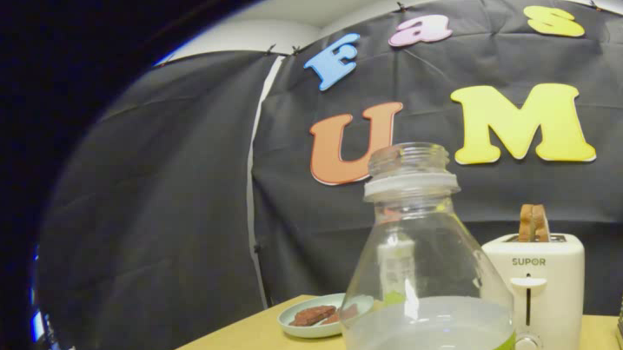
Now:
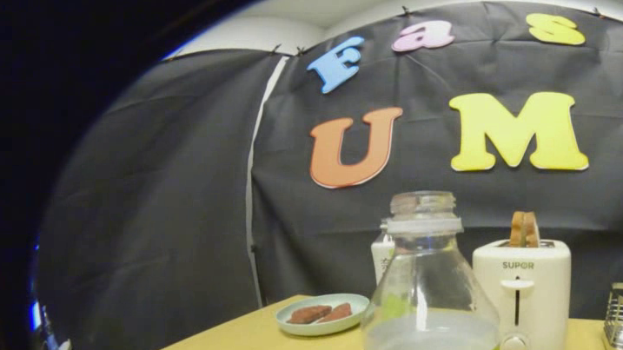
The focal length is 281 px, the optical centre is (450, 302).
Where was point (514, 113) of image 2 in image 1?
[518, 105]
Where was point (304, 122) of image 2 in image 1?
[303, 120]
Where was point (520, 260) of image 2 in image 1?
[531, 256]
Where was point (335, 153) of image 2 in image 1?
[336, 149]
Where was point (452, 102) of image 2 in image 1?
[453, 95]
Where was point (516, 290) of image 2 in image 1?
[527, 288]
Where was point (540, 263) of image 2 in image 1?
[551, 259]
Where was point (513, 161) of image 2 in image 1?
[518, 154]
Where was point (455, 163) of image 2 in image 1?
[459, 157]
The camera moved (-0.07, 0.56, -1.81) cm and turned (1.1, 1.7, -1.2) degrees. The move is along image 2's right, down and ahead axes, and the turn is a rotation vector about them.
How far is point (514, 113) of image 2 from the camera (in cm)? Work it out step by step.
In image 1: (518, 105)
Lens distortion: too large to triangulate
Depth: about 52.2 cm
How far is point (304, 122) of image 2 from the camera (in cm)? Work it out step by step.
In image 1: (303, 120)
Lens distortion: too large to triangulate
Depth: about 66.2 cm
